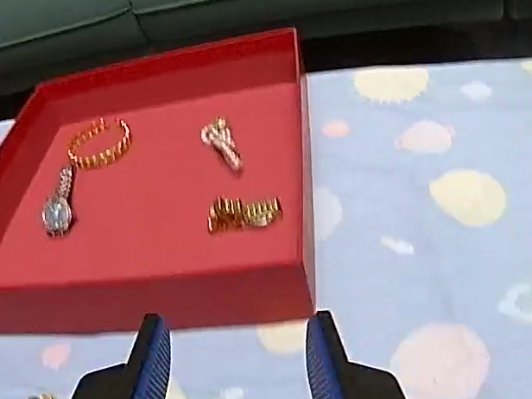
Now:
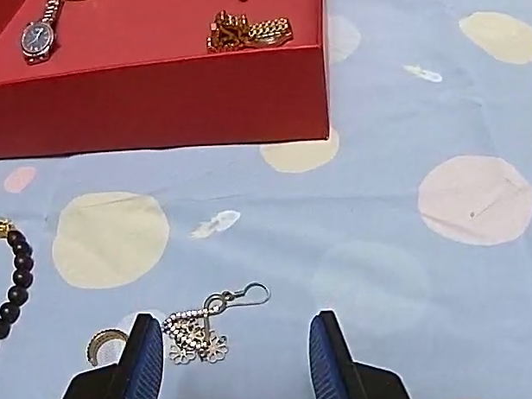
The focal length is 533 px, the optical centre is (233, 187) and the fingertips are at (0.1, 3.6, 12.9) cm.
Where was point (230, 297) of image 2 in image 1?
out of view
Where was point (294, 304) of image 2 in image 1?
out of view
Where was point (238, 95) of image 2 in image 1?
[237, 283]
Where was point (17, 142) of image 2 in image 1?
[50, 322]
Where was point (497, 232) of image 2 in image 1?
[456, 393]
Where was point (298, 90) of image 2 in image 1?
[288, 276]
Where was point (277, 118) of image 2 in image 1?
[271, 302]
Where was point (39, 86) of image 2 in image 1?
[68, 293]
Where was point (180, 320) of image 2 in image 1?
out of view
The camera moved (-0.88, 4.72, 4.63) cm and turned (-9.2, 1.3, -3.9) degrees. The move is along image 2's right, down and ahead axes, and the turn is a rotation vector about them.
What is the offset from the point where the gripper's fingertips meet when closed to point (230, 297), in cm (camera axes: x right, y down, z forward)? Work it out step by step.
Same point in image 1: out of view, so can't triangulate
Depth ≈ 18.7 cm
Right of the camera = (x − centre x) × depth / focal length = (230 − 233) × 18.7 / 533 = -0.1 cm
Down from the camera = (y − centre y) × depth / focal length = (297 − 187) × 18.7 / 533 = 3.9 cm
Offset = (right, down, depth) − fingertips = (-0.1, 3.9, 18.7) − (0.1, 3.6, 12.9) = (-0.2, 0.3, 5.8) cm
Between the fingers? no
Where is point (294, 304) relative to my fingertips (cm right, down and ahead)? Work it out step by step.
Same point in image 1: out of view, so can't triangulate
Depth ≈ 18.1 cm
Right of the camera = (x − centre x) × depth / focal length = (294 − 233) × 18.1 / 533 = 2.1 cm
Down from the camera = (y − centre y) × depth / focal length = (304 − 187) × 18.1 / 533 = 4.0 cm
Offset = (right, down, depth) − fingertips = (2.1, 4.0, 18.1) − (0.1, 3.6, 12.9) = (2.0, 0.4, 5.2) cm
Between the fingers? no
